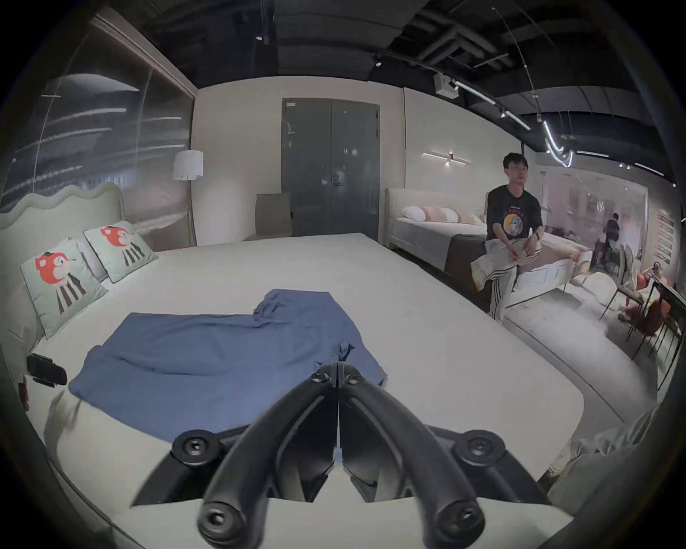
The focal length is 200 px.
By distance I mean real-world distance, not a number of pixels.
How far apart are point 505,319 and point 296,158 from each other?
3025 millimetres

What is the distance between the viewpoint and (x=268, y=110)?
2.106 metres

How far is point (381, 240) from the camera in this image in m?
3.208

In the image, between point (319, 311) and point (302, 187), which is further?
point (302, 187)

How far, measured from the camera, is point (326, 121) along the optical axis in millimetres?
2352

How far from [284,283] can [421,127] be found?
348.6 centimetres

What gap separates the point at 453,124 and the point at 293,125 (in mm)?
2788

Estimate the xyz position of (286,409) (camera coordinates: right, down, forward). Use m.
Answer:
(-0.022, 0.052, 0.066)

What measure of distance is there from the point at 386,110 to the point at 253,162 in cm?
215.2

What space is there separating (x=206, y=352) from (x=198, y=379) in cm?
6.6

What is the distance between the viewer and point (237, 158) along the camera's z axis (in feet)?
7.420

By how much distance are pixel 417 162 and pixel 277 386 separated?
3.500m

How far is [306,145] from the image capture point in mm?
2440

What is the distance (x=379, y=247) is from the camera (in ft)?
3.482

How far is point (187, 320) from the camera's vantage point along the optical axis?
398 millimetres

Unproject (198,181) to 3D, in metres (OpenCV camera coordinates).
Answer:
(-2.052, -1.347, 2.214)

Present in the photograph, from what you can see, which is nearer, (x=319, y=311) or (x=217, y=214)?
(x=319, y=311)

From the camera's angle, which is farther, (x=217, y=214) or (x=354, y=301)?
(x=217, y=214)

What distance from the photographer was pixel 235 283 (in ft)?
2.029

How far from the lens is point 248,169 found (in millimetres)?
2364

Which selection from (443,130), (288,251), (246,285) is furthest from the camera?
(443,130)

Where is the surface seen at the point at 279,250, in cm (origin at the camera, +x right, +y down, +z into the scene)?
(-32.6, -13.0, 100.8)

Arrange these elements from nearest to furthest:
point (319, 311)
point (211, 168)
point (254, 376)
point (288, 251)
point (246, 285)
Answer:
point (254, 376) < point (319, 311) < point (246, 285) < point (288, 251) < point (211, 168)
